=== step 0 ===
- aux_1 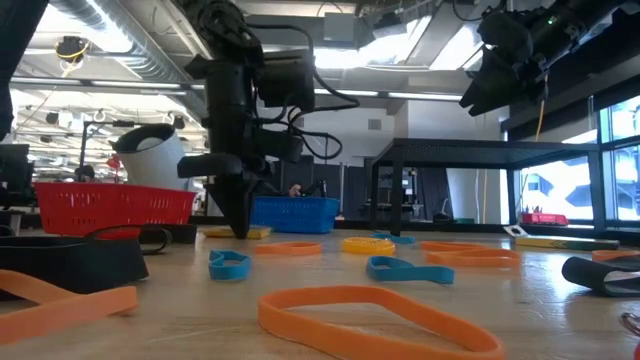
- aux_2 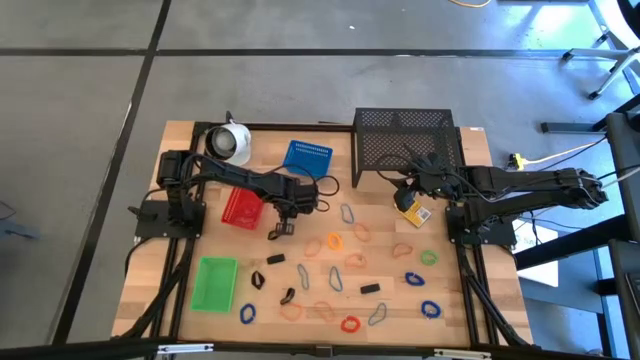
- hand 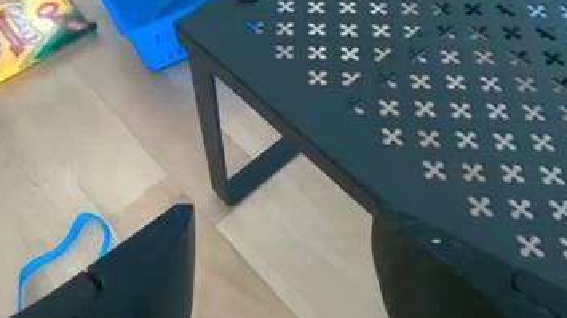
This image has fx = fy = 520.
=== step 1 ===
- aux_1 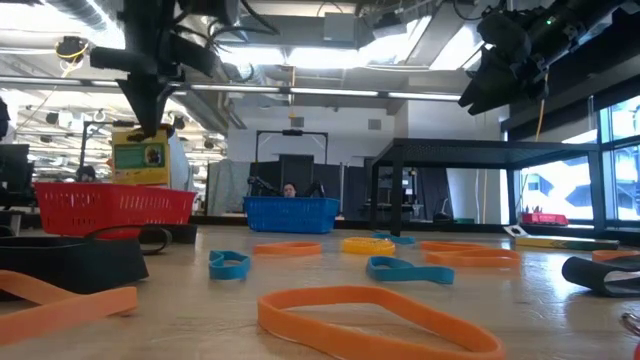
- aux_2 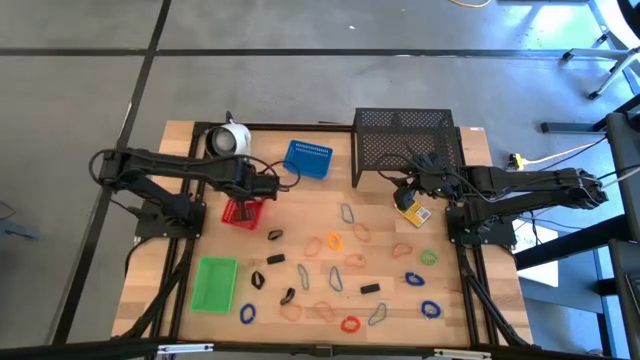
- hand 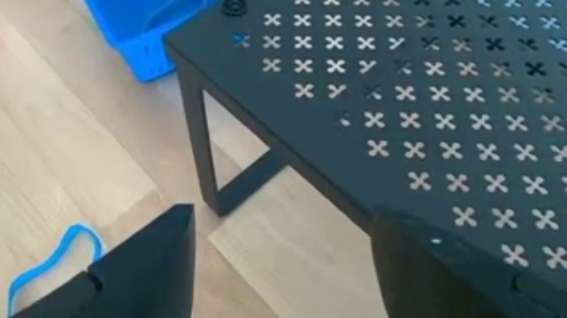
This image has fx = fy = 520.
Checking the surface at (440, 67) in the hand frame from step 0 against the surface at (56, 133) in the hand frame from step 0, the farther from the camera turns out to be the surface at (56, 133) in the hand frame from step 0.
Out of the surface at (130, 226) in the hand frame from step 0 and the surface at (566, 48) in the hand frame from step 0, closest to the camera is the surface at (566, 48) in the hand frame from step 0.
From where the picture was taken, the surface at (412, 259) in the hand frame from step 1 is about 9.0 cm away.
